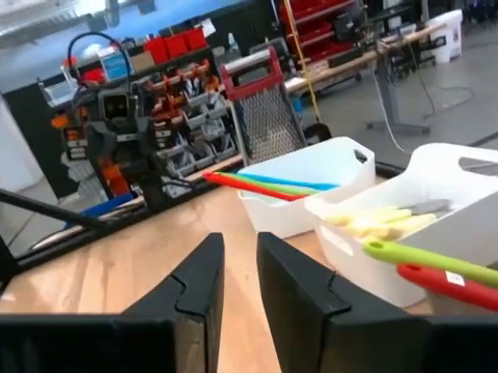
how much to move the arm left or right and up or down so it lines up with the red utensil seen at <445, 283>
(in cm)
Right by 14.5 cm, down by 7.7 cm.

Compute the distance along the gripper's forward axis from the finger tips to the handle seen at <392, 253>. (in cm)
~11.0 cm.

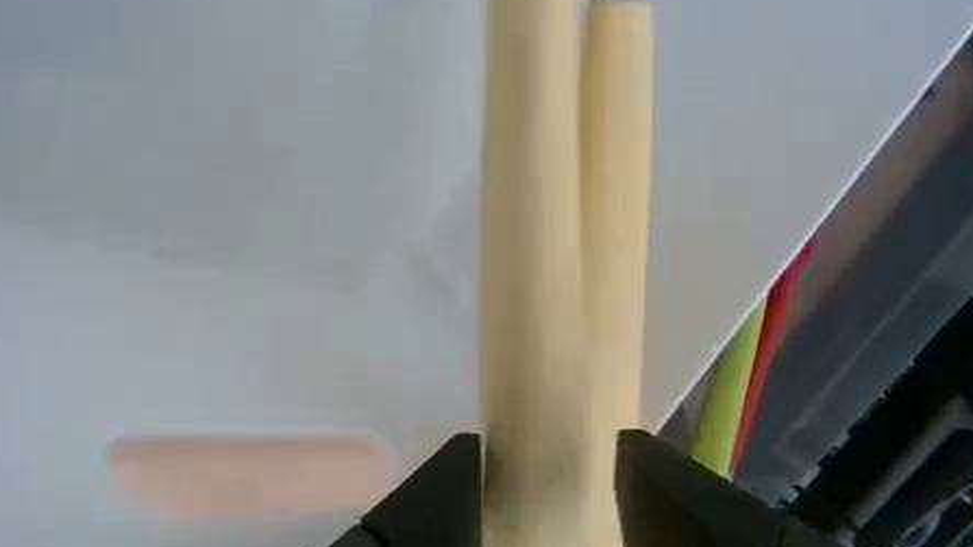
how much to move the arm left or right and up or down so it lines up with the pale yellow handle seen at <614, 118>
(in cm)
Right by 1.1 cm, up by 4.9 cm.

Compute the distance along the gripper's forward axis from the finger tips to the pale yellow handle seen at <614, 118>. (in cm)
~1.4 cm.

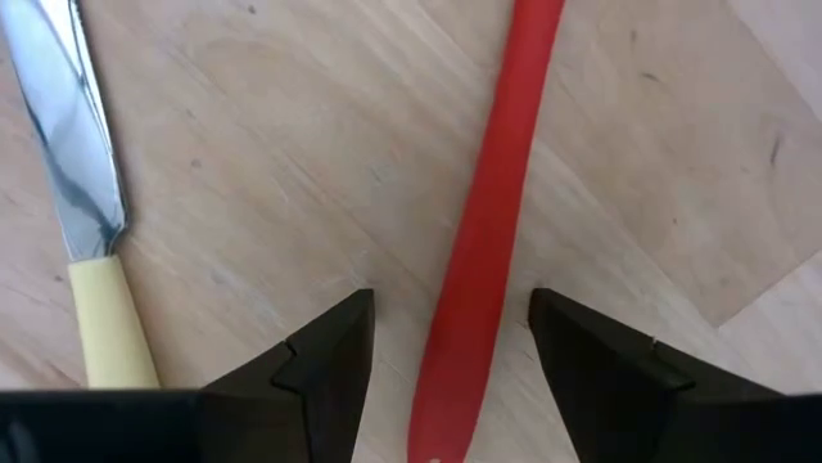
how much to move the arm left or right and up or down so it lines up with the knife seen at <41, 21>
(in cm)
Left by 8.6 cm, up by 6.7 cm.

